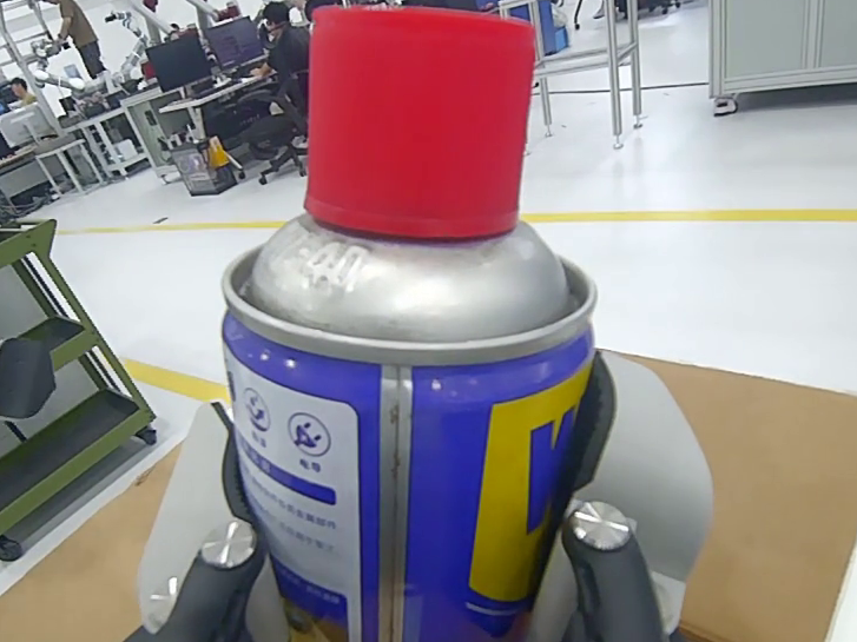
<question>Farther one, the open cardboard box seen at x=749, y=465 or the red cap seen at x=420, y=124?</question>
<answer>the open cardboard box</answer>
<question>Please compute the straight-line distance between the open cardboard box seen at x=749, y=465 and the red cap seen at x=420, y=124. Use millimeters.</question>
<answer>234 mm</answer>
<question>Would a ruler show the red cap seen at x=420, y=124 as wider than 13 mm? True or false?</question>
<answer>true</answer>
